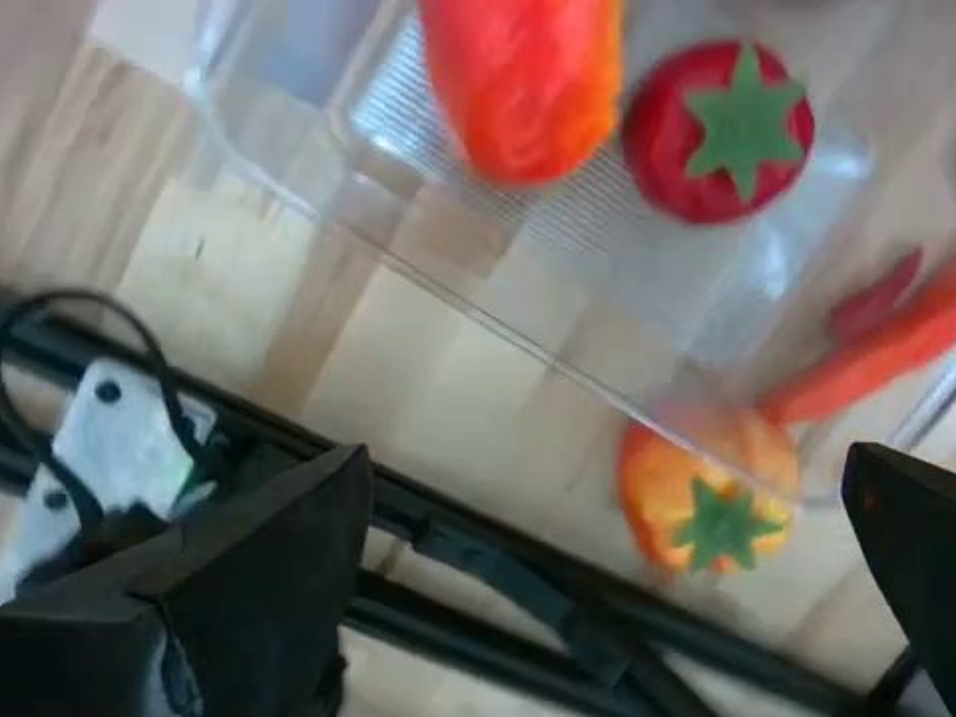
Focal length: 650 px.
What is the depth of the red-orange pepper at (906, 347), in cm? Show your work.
Actual size ≈ 2.5 cm
Edge pixels: (887, 321), (920, 366)
Size in pixels = √((920 - 887)² + (366 - 321)²) = 56 px
Depth = focal length × actual size / size in pixels = 650 × 2.5 / 56 = 29.0 cm
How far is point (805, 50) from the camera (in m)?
0.27
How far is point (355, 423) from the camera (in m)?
0.30
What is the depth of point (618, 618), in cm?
29.6
